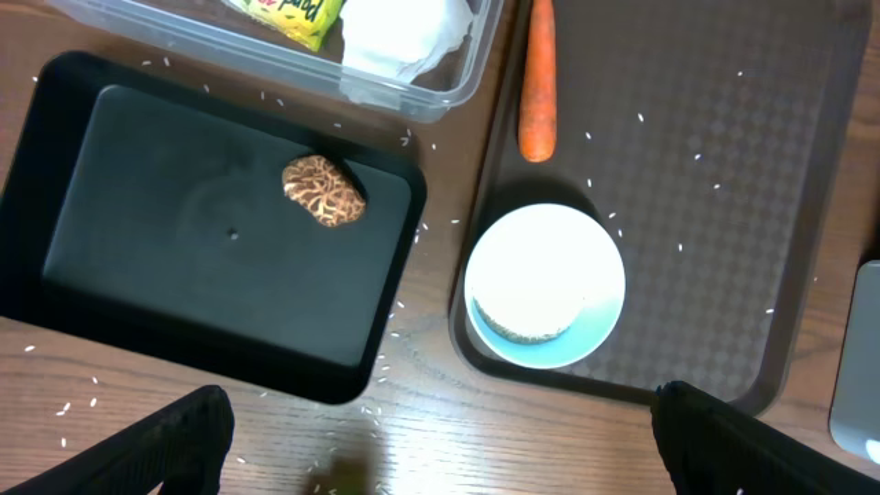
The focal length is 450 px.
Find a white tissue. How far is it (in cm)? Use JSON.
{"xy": [402, 33], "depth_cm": 32.9}
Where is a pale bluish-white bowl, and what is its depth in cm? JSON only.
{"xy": [575, 228], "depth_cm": 33.5}
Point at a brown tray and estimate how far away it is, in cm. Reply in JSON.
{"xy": [707, 84], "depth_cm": 37.8}
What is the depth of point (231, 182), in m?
0.34
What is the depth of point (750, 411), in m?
0.39
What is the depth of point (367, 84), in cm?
27.9
